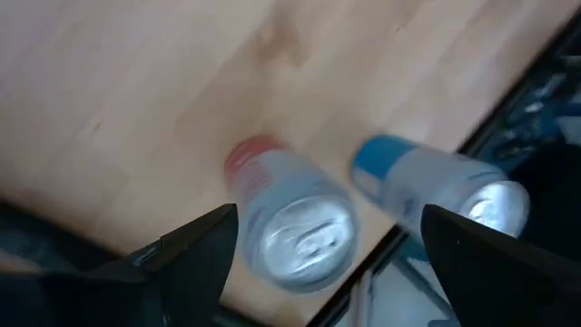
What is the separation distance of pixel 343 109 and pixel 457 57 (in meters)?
0.13

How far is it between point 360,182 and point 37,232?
24.6 cm

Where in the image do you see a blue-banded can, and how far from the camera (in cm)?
[436,186], 18.4 cm

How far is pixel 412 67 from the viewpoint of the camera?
270mm

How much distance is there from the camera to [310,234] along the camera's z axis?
146 mm

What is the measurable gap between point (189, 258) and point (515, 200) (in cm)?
19.6

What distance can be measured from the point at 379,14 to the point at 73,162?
10.48 inches

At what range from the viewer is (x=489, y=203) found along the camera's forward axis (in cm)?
17.6

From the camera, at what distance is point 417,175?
200mm

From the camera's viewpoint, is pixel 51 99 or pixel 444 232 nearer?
pixel 444 232

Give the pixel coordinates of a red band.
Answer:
(251, 153)

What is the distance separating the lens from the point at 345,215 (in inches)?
6.03

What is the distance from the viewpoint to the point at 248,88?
0.763 ft

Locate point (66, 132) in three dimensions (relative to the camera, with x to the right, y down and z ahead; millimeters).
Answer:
(-160, -24, 205)

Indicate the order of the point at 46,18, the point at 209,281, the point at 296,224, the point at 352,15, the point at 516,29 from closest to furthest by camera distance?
1. the point at 209,281
2. the point at 296,224
3. the point at 46,18
4. the point at 352,15
5. the point at 516,29

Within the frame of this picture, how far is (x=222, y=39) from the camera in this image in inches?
8.54

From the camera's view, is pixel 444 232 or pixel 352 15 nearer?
pixel 444 232

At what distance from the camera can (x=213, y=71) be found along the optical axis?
0.22m

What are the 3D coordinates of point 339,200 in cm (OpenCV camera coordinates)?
(2.3, 1.7, 15.0)
